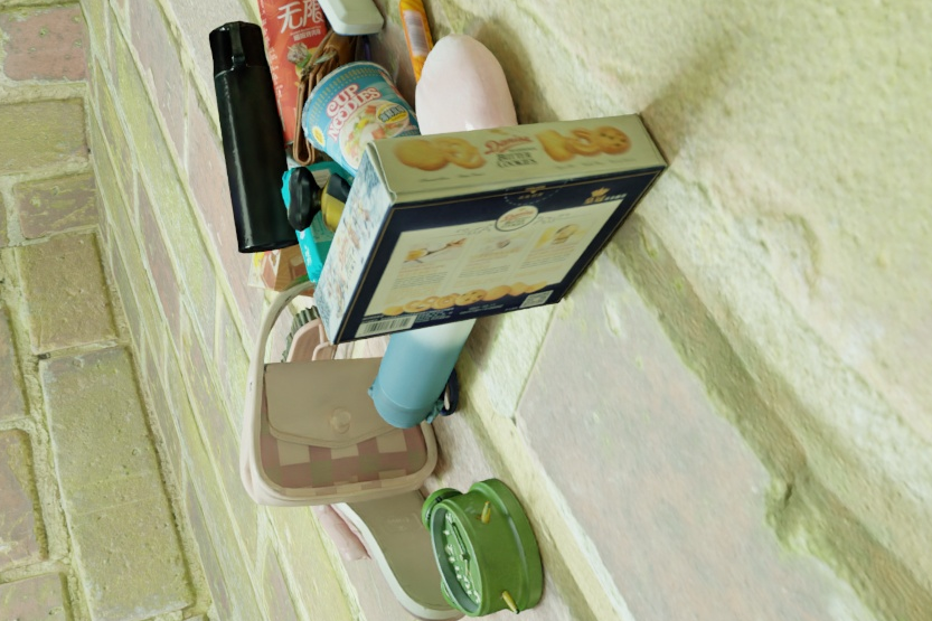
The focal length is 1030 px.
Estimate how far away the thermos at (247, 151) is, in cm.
109.5
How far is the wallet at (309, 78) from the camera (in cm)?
98.9
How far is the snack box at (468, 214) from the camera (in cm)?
66.0
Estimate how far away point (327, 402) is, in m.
1.001
